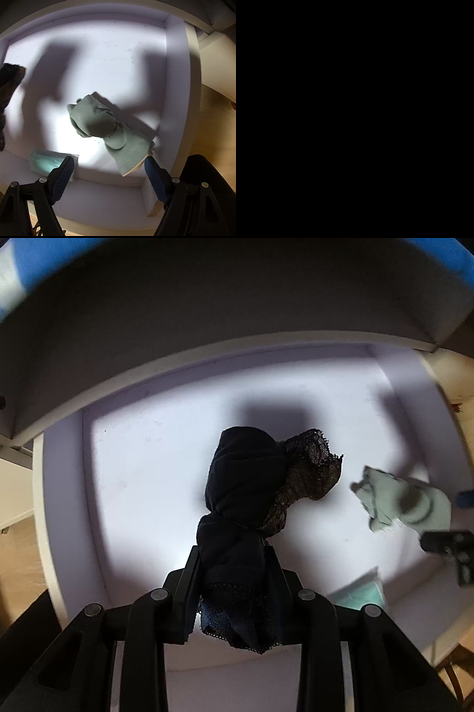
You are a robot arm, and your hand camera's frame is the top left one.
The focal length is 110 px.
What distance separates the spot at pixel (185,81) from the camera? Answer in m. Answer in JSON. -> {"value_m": 0.121}
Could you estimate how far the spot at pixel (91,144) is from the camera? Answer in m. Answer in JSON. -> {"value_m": 0.202}
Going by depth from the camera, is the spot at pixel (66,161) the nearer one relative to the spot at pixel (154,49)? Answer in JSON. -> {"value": true}
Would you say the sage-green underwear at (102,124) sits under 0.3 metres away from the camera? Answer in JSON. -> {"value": true}
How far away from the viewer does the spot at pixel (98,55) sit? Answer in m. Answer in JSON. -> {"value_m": 0.178}
